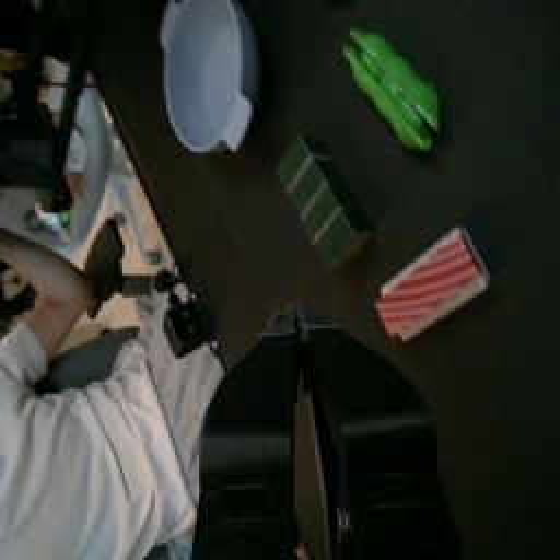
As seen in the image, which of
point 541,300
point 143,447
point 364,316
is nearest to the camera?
point 541,300

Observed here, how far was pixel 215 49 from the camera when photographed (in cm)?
39.7

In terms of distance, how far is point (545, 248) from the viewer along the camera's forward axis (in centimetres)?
22.3

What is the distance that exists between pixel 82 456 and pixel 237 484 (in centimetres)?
59.6

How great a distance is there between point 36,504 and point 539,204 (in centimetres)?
65.8

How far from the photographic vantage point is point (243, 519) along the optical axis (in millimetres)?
67

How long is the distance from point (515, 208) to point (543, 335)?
0.07 m

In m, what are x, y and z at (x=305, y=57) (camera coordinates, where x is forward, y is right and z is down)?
(0.325, 0.022, -0.157)

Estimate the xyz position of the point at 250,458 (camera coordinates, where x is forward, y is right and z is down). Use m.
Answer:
(0.071, -0.006, 0.028)

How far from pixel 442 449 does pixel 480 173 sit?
162 mm

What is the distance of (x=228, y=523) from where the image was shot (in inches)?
2.62

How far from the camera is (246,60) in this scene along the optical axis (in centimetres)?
32.4

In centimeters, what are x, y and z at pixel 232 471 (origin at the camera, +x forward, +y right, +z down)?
(7.0, -1.0, 3.0)

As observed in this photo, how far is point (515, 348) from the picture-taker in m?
0.24

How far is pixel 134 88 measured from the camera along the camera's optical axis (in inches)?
20.88

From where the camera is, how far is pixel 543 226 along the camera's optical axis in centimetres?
22.3

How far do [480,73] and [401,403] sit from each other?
23.7 centimetres

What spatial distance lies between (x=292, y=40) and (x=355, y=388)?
0.32m

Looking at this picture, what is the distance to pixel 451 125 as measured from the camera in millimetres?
252

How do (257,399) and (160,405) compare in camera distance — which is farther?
(160,405)

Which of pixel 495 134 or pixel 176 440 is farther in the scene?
pixel 176 440

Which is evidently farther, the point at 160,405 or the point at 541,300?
the point at 160,405

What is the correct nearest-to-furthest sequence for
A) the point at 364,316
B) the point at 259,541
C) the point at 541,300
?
the point at 259,541
the point at 541,300
the point at 364,316
